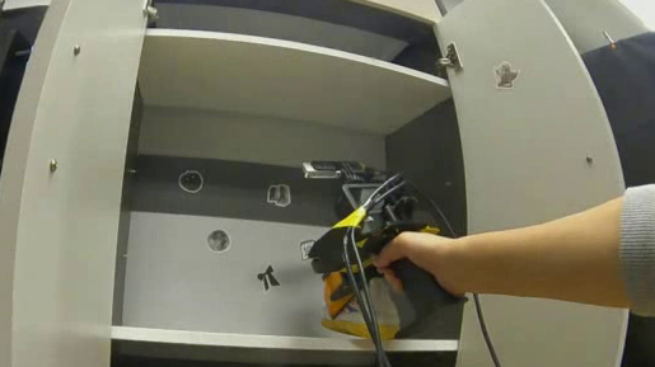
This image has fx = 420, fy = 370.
measured depth of the shoe cabinet seen at (276, 76) (centimeters):
60.1
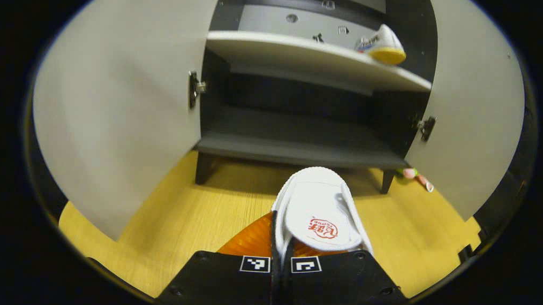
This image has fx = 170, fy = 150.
measured depth of the shoe cabinet seen at (315, 104) (centimeters):
47.7
